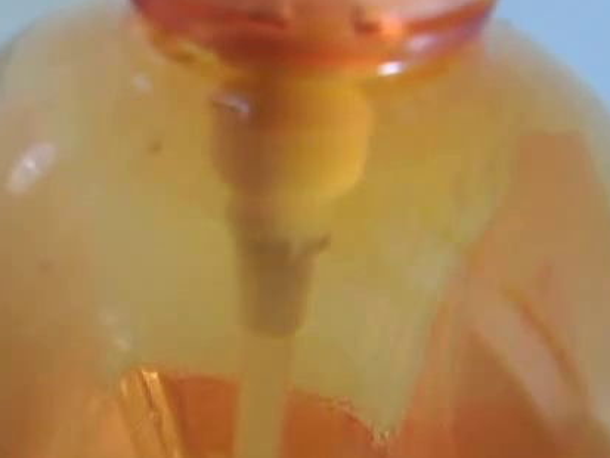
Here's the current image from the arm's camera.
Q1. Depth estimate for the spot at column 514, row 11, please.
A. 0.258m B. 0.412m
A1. B

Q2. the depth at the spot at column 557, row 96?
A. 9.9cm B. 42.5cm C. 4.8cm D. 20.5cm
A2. B

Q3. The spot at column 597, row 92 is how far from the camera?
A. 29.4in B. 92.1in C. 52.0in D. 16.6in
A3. D

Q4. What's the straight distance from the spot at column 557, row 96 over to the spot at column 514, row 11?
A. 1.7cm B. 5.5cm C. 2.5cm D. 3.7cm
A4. B

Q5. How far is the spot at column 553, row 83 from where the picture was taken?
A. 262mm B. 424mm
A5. B

